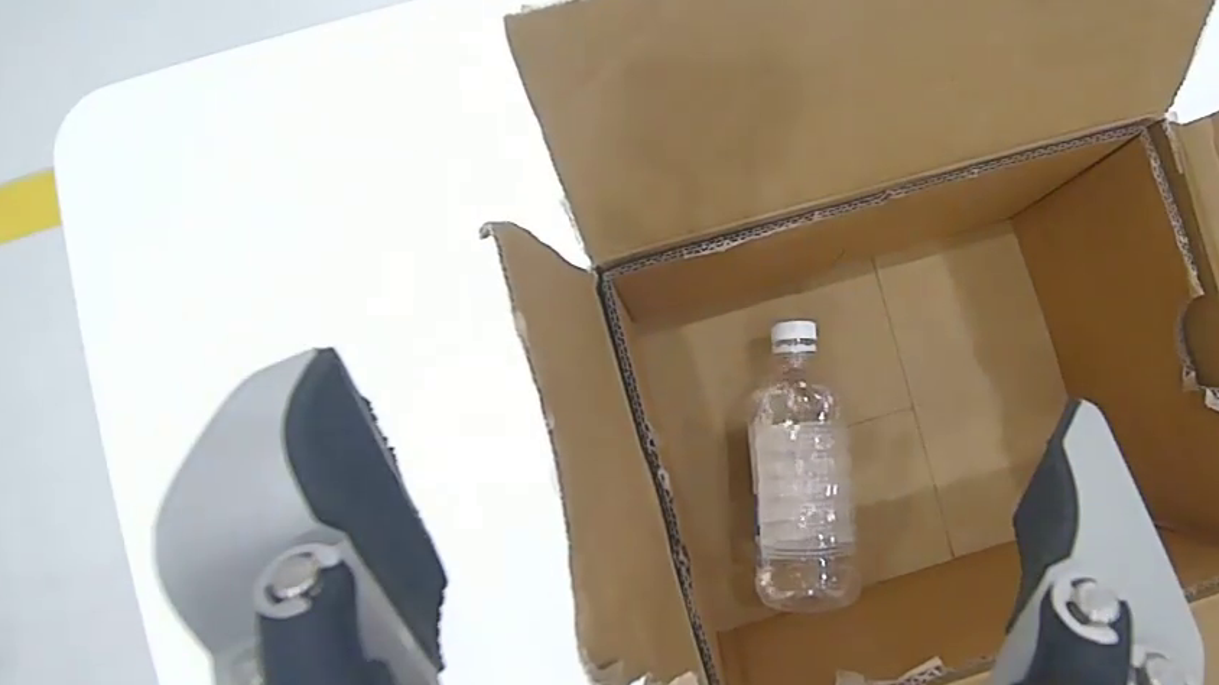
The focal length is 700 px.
To fit around the bottle seen at (802,484), the fingers should spread 0.06 m.
In real life, the bottle seen at (802,484) is about 0.18 m long.
The bottle seen at (802,484) has a depth from the camera of 0.43 m.
The box seen at (1114,301) appears at a camera distance of 0.42 m.
